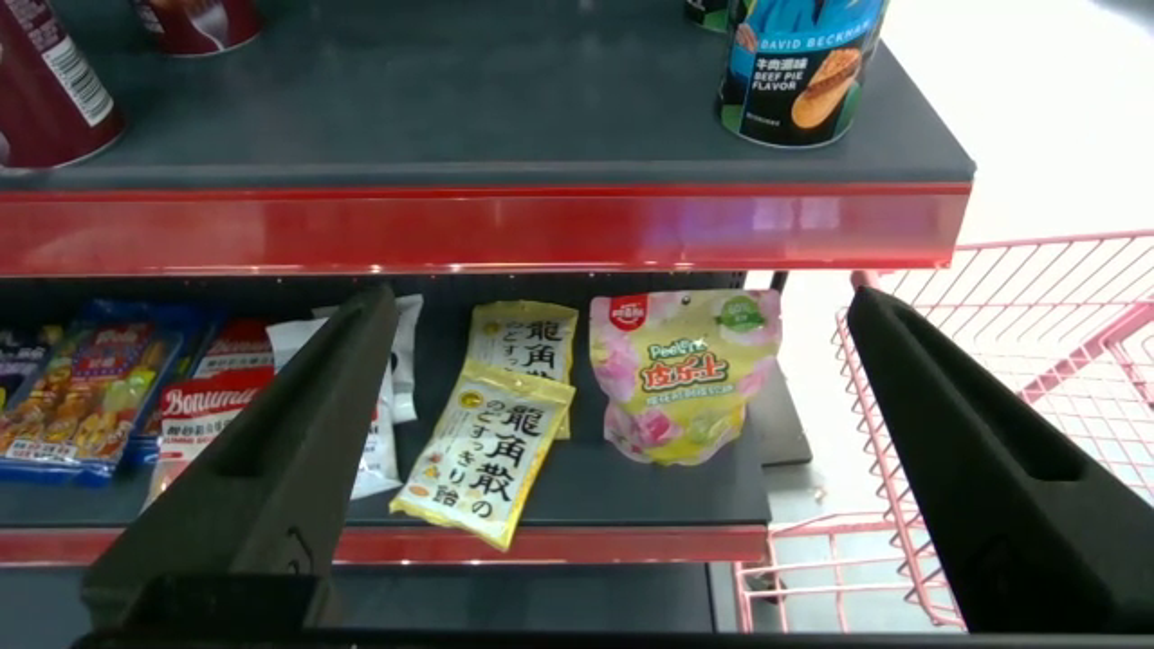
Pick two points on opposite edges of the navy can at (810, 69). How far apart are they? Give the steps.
Actual size ≈ 6.1 cm
Edges: (728, 57), (863, 78)
Apparent size = √((863 − 728)² + (78 − 57)²) = 137 px
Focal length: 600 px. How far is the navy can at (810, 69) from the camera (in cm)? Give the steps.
Distance from the camera = focal length × actual size / apparent size = 600 × 6.1 / 137 = 26.7 cm
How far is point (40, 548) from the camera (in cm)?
62.1
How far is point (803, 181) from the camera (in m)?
0.270
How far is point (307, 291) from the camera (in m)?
0.791
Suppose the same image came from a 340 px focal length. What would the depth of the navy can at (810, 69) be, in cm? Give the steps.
Distance from the camera = focal length × actual size / apparent size = 340 × 6.1 / 137 = 15.1 cm
